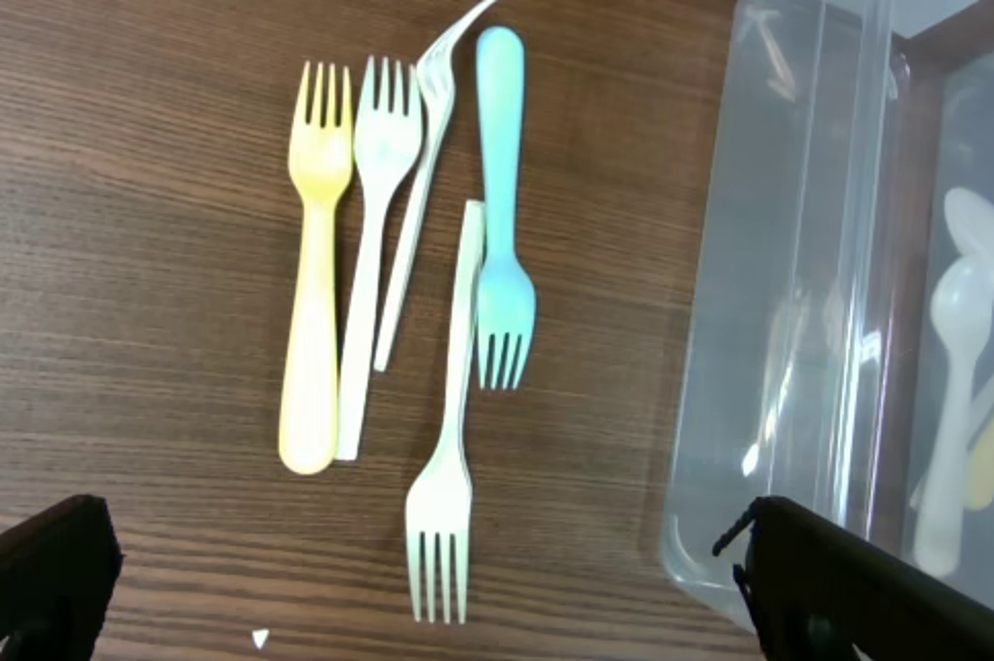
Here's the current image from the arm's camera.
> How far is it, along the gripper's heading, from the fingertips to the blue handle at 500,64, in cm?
around 23.5 centimetres
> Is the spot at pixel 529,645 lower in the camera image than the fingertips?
yes
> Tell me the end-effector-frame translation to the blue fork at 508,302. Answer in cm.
right 3.1 centimetres, down 5.2 centimetres, forward 17.3 centimetres
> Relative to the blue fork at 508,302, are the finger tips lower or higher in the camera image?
lower
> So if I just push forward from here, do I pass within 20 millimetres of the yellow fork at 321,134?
no
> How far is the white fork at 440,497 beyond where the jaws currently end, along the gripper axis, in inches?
around 5.1 inches
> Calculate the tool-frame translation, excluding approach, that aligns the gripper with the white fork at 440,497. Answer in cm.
right 0.3 centimetres, down 11.6 centimetres
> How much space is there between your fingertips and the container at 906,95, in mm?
around 393 millimetres
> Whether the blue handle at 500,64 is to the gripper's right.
yes
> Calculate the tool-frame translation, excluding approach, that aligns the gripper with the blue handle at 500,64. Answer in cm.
right 2.9 centimetres, up 3.4 centimetres
